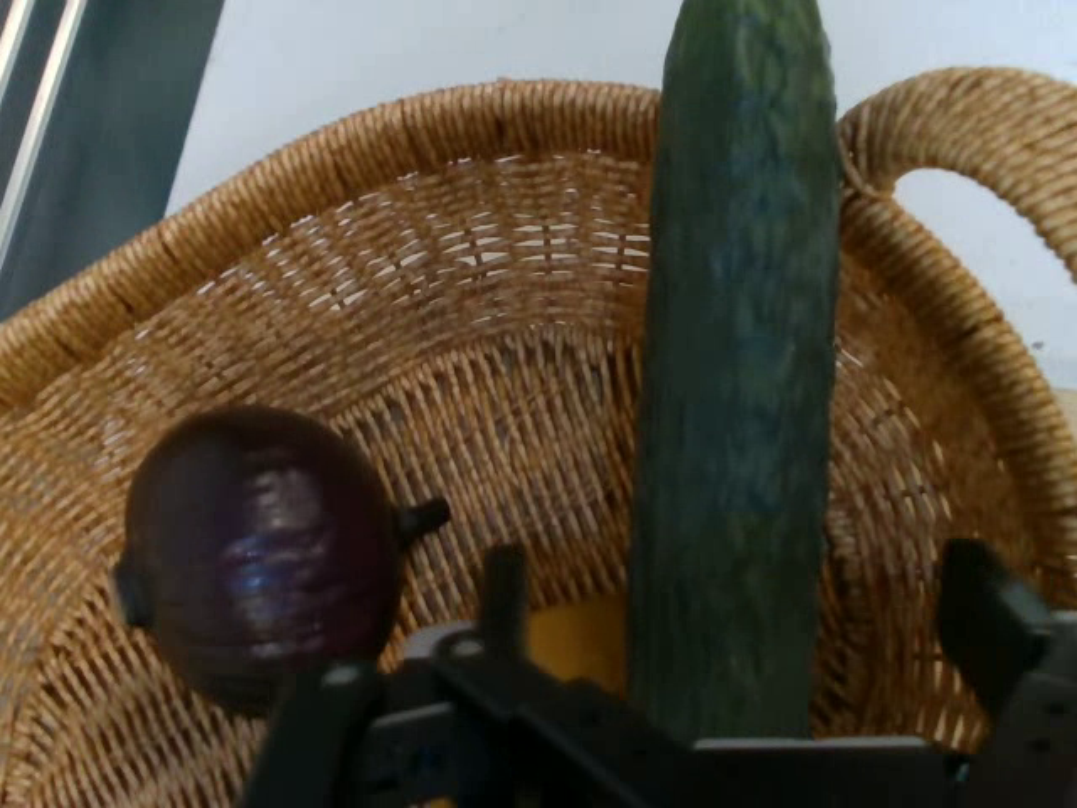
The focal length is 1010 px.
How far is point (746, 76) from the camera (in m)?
0.199
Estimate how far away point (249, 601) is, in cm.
24.2
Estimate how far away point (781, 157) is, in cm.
19.7
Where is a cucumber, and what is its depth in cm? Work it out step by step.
Position in the image: (737, 344)
Opposite edges: (643, 363), (831, 375)
Apparent size = sqrt((831 - 643)^2 + (375 - 363)^2) = 188 px
Actual size ≈ 3.7 cm
Depth = focal length * actual size / apparent size = 1010 * 3.7 / 188 = 19.9 cm
